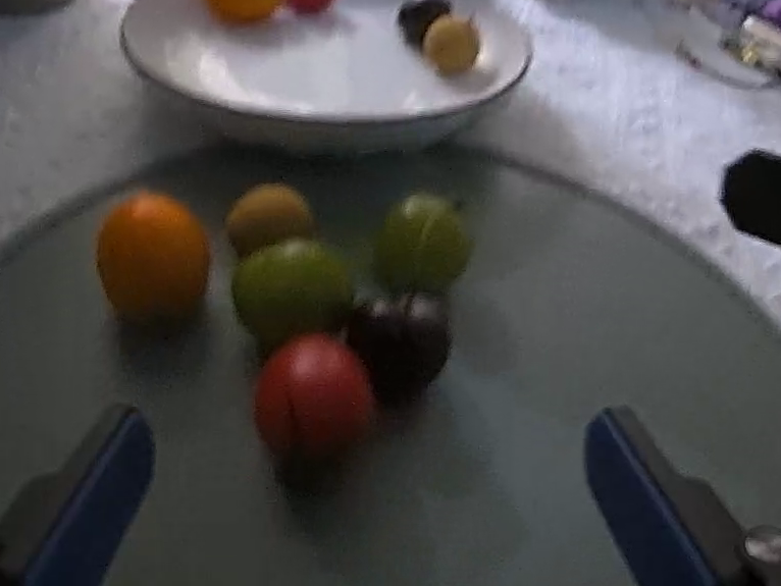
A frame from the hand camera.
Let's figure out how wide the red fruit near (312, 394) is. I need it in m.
I'd estimate 0.027 meters.

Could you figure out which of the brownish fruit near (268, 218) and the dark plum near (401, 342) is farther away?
That's the brownish fruit.

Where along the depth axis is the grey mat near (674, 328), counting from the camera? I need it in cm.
Somewhere near 19.5 centimeters.

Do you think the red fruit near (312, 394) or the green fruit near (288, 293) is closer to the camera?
The red fruit, it seems.

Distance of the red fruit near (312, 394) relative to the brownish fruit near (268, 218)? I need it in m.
My estimate is 0.065 meters.

